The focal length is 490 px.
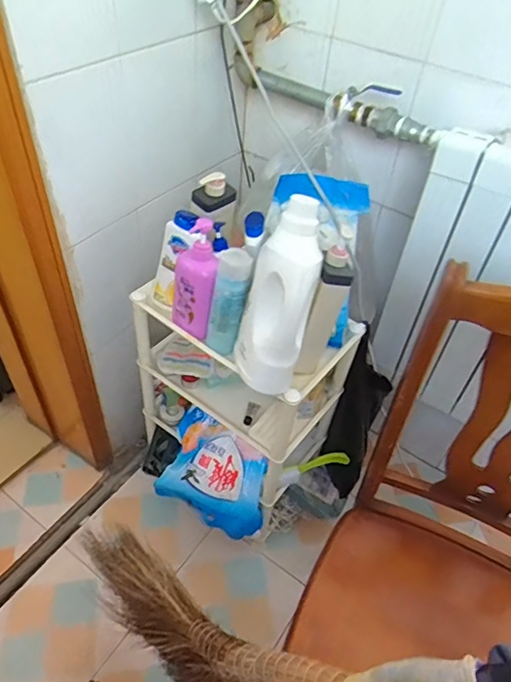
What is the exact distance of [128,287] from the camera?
1.15 meters

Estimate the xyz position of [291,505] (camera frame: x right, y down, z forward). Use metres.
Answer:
(0.093, 0.425, 1.276)

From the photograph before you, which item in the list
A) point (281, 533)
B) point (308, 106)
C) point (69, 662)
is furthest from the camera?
point (281, 533)

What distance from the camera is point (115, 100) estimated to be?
902 mm

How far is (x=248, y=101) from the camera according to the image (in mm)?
1127

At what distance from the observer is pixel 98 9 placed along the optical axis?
0.78 meters

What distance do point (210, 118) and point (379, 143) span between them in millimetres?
382

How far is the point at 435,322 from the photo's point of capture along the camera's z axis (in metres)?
0.73

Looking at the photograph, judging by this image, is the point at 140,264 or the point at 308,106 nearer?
the point at 308,106

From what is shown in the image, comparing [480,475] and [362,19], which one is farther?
[362,19]

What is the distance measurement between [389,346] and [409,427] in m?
0.32

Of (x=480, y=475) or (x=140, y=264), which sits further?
(x=140, y=264)

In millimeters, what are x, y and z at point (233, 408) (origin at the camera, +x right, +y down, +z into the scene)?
(-49, 150, 1092)

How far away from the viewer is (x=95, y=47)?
82.1 centimetres

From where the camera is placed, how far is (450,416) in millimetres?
1248

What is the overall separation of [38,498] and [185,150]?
990mm

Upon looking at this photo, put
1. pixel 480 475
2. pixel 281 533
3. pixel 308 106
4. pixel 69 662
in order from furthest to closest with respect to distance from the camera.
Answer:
pixel 281 533 → pixel 69 662 → pixel 308 106 → pixel 480 475

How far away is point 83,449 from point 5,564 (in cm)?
32.6

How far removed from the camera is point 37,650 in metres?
1.11

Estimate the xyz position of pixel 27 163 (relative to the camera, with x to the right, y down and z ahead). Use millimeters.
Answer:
(-358, -278, 772)

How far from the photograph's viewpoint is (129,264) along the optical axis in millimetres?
1124

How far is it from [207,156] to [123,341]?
0.49 meters

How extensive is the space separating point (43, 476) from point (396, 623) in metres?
0.99
